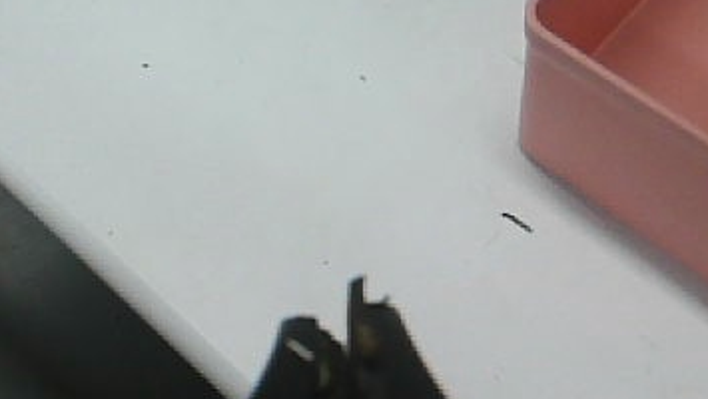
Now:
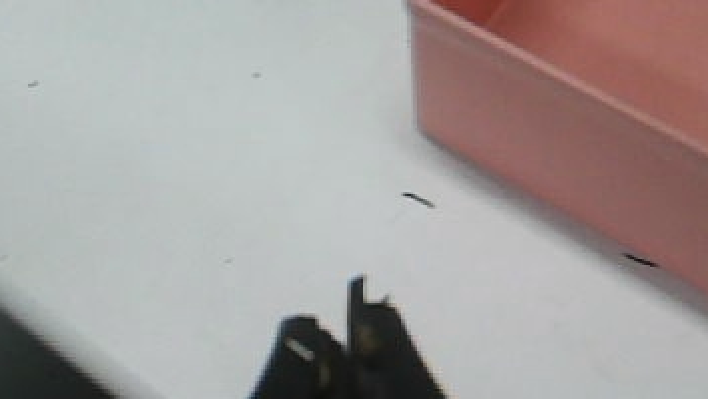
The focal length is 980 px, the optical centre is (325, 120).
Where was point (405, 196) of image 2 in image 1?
[504, 217]
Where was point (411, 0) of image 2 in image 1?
[531, 29]
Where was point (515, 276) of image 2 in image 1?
[602, 309]
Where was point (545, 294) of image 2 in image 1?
[631, 331]
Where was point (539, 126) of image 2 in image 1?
[645, 171]
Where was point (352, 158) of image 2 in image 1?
[447, 174]
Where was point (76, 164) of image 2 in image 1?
[180, 154]
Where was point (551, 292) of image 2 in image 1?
[637, 329]
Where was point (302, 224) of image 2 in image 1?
[394, 235]
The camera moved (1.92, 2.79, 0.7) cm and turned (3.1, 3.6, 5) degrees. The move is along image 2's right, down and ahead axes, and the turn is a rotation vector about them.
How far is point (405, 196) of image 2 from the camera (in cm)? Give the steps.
In image 1: (504, 217)
Lens distortion: small
With the camera's turn undone = (504, 217) rotated by (-3.1, -3.6, -5) degrees = (452, 256)
Disparity in y = 256 - 196 = 60 px
Pixels from centre = 256 - 120 = 136 px
Depth = (focal length × move down - pixels from centre × move ahead) / disparity = (980 × 2.79 - 136 × 0.7) / 60 = (2734.2 - 95.2) / 60 = 2639 / 60 = 44.0 cm
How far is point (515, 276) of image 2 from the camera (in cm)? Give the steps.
In image 1: (602, 309)
Lens distortion: small
With the camera's turn undone = (602, 309) rotated by (-3.1, -3.6, -5) degrees = (557, 339)
Disparity in y = 339 - 276 = 63 px
Pixels from centre = 339 - 120 = 219 px
Depth = (focal length × move down - pixels from centre × move ahead) / disparity = (980 × 2.79 - 219 × 0.7) / 63 = (2734.2 - 153.3) / 63 = 2580.9 / 63 = 41.0 cm
